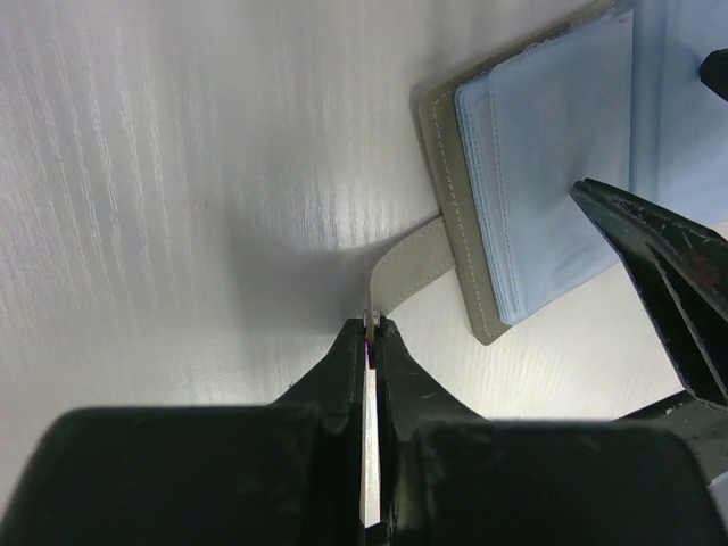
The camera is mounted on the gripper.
the spot at pixel (182, 74) camera range	4.0 in
camera range to the spot at pixel (55, 327)	4.4 in
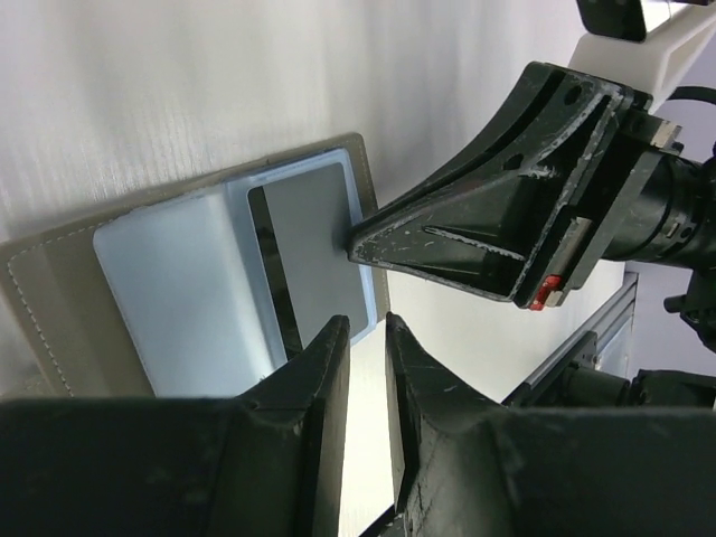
the spot at pixel (455, 243) camera range	8.1 in
camera range to the spot at pixel (656, 323)	27.6 in
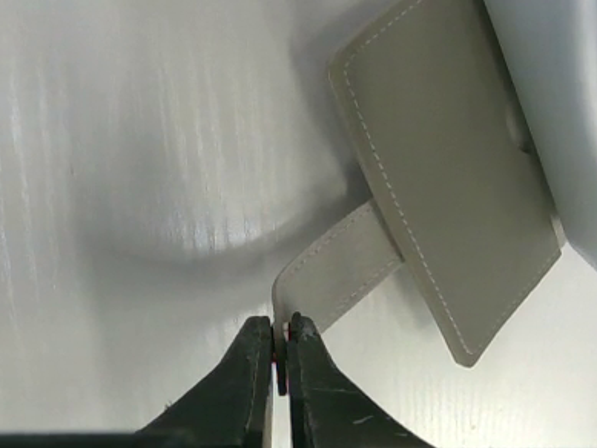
the spot at pixel (384, 95) camera range	6.1 in
camera range to the spot at pixel (135, 295)	5.8 in
